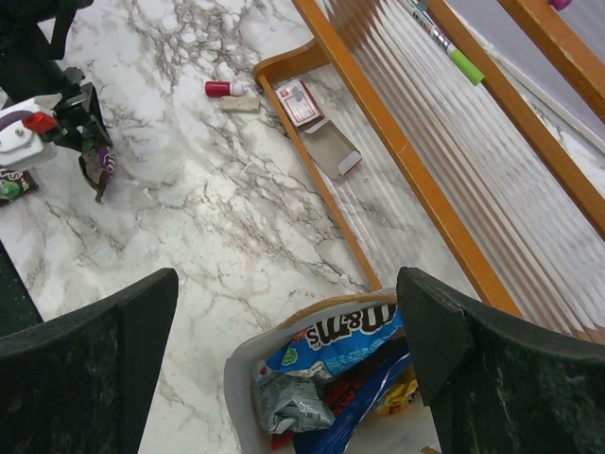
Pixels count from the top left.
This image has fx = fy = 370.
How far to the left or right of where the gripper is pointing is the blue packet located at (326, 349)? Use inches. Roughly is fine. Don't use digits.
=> right: one inch
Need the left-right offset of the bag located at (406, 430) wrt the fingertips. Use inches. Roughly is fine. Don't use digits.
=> right: three inches
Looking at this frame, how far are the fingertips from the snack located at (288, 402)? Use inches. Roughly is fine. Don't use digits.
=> seven inches
